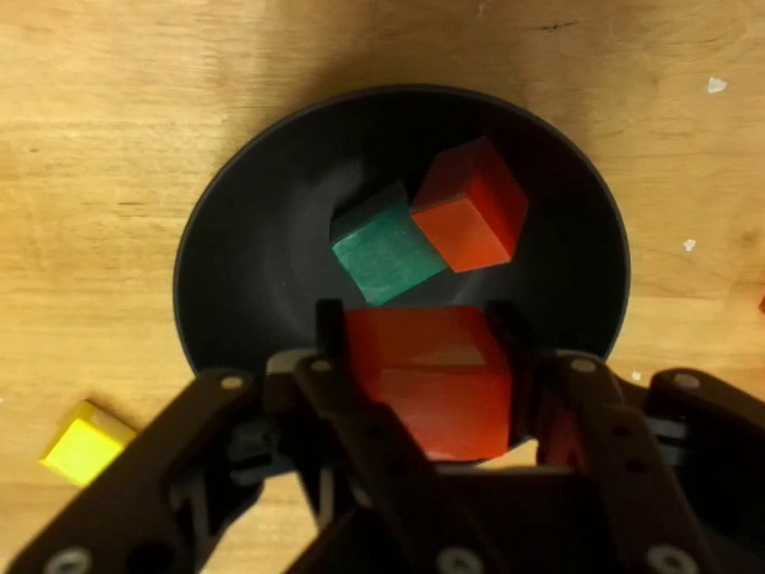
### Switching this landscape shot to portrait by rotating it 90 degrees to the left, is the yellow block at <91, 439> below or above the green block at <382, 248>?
below

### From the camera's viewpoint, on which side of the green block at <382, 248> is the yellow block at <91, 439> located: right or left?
left

